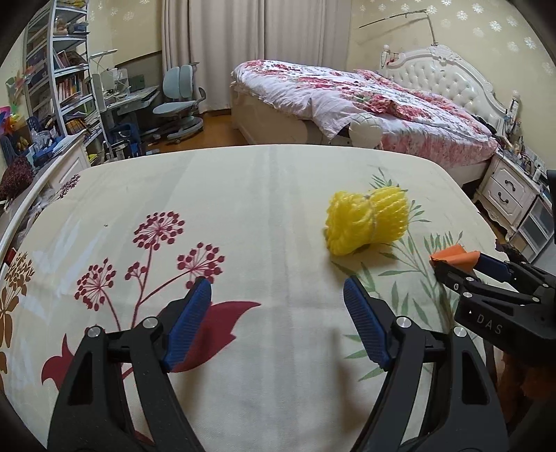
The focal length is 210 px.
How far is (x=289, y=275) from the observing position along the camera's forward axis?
15.4 centimetres

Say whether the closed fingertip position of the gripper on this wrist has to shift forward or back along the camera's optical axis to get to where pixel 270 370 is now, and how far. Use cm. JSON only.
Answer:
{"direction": "back", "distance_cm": 2.5}

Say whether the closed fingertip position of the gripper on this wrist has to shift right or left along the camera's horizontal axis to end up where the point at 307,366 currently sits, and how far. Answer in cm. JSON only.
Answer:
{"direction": "right", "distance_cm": 1.8}

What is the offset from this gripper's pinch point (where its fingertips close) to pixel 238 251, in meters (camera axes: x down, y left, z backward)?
(-0.014, 0.032, -0.039)

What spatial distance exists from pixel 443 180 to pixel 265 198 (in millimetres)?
304

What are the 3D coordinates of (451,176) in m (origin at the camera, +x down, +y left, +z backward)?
(-0.269, -0.961, -0.876)

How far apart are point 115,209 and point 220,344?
20.6 cm

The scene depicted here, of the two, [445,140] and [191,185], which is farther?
[445,140]

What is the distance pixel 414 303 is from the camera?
0.439 feet

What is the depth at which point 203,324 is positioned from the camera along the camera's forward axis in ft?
0.407

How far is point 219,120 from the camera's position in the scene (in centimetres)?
229.6

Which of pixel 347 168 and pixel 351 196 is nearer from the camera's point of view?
pixel 351 196

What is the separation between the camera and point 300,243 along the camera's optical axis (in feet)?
0.578

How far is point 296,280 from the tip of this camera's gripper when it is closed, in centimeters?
2.5

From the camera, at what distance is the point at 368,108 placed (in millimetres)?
549

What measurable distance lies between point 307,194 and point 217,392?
0.197m

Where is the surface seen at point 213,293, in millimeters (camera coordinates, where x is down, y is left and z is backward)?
(48, 45, -141)

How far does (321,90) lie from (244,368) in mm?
702

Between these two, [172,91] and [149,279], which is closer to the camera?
[149,279]

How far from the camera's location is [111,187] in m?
0.238

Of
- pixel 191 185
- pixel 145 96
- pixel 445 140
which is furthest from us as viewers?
pixel 145 96

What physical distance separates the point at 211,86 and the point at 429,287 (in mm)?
2813

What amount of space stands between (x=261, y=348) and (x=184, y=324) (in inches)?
2.29

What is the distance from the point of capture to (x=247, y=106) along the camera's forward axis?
1.451m

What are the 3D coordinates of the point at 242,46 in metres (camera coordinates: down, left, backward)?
(-2.130, 0.429, -1.872)

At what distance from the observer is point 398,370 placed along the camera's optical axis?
0.044 meters

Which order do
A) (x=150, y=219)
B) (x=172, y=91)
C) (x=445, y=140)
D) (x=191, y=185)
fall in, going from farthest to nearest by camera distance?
(x=172, y=91), (x=445, y=140), (x=191, y=185), (x=150, y=219)
